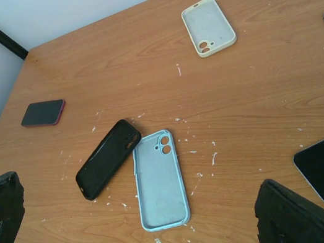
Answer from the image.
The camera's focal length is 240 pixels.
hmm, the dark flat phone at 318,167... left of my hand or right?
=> right
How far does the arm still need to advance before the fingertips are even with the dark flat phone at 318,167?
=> 151 mm
